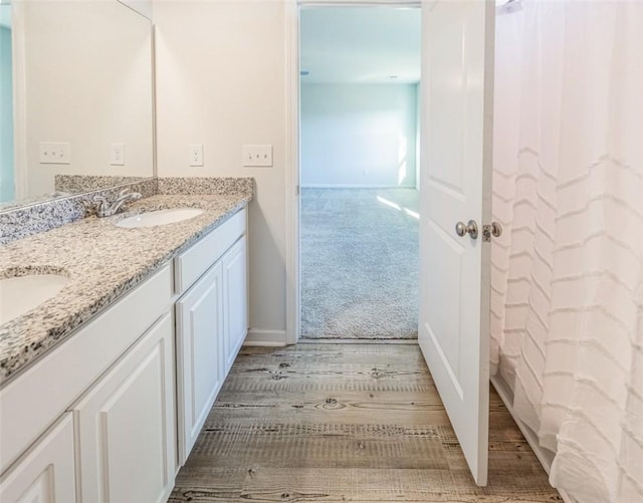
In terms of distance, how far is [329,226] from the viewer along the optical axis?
7.41m

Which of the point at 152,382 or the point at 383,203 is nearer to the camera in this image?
the point at 152,382

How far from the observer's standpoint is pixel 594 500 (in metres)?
1.57

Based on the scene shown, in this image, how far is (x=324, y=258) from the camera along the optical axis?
5398 mm

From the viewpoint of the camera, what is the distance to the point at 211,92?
9.61ft

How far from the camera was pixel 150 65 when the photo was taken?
285 cm

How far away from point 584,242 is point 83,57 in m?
1.88

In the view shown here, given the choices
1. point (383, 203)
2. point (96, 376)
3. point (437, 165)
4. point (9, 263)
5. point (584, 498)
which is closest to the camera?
point (96, 376)

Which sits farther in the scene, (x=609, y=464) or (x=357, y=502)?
(x=357, y=502)

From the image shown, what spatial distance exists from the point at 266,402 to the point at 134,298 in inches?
50.8

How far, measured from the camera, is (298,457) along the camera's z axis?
2.02m

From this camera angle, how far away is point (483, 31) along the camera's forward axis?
166 centimetres

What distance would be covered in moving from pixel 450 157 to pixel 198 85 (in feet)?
4.81

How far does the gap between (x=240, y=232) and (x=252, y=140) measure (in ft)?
1.74

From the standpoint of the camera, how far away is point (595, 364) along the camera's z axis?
58.8 inches

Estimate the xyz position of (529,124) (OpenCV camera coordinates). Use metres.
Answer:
(0.76, -0.46, 2.06)

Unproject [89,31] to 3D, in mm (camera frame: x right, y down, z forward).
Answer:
(-902, -857, 2201)

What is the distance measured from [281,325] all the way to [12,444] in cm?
234

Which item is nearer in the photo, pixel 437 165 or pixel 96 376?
pixel 96 376

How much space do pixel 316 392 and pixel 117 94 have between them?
1.59 metres

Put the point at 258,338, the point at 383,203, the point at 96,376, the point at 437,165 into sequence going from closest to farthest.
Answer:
the point at 96,376 → the point at 437,165 → the point at 258,338 → the point at 383,203

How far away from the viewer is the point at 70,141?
81.6 inches

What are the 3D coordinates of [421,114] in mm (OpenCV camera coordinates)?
(482, -659, 2727)
